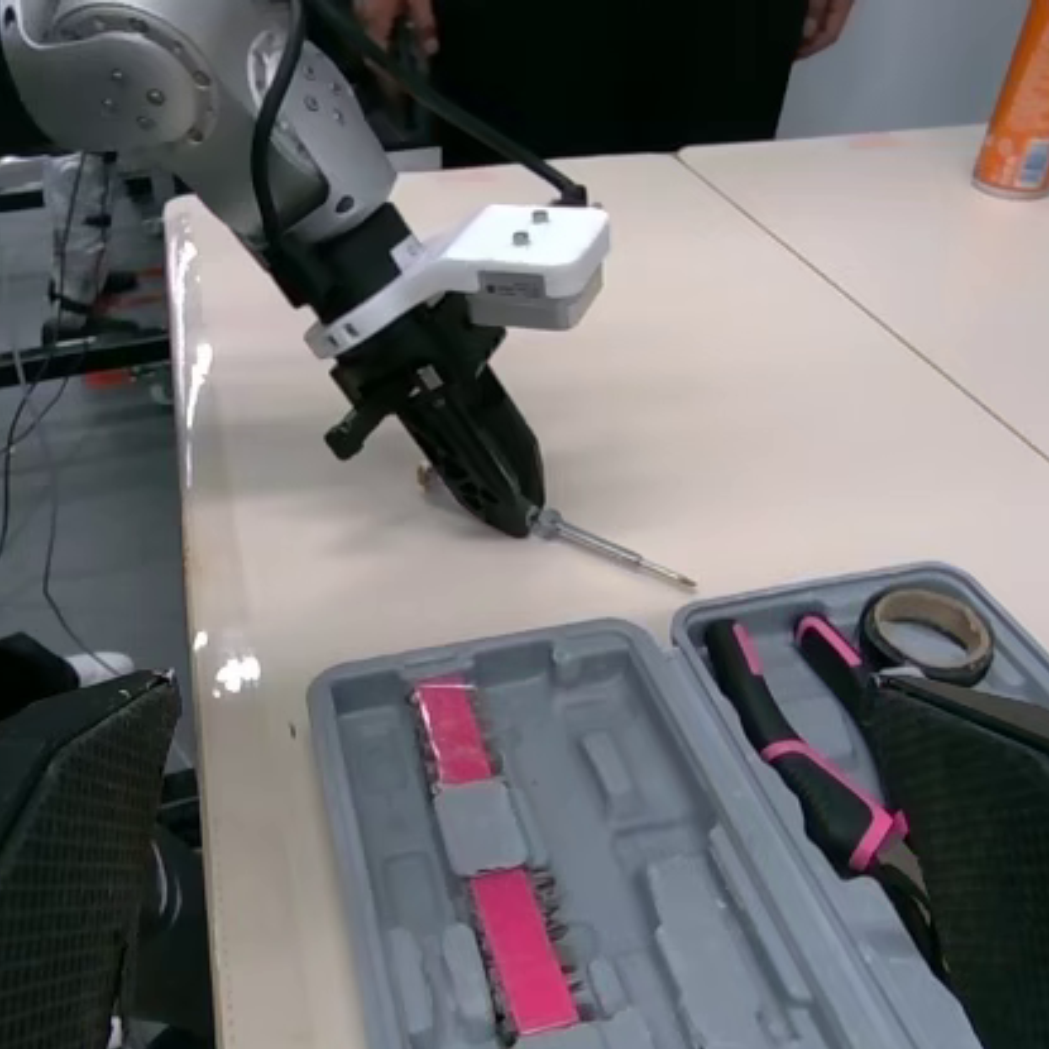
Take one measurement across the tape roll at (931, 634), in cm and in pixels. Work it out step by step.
Real size ≈ 4.3 cm
Endpoints: (860, 618), (991, 648)
Size in the image = √((991 - 860)² + (648 - 618)²) = 134 px
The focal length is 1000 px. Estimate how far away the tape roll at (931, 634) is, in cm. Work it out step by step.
Depth = focal length · real size / size in the image = 1000 · 4.3 / 134 = 32.1 cm
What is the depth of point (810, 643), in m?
0.342
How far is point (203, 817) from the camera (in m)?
0.312
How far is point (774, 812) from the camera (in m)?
0.289
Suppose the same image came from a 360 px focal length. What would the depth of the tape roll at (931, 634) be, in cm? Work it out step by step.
Depth = focal length · real size / size in the image = 360 · 4.3 / 134 = 11.6 cm
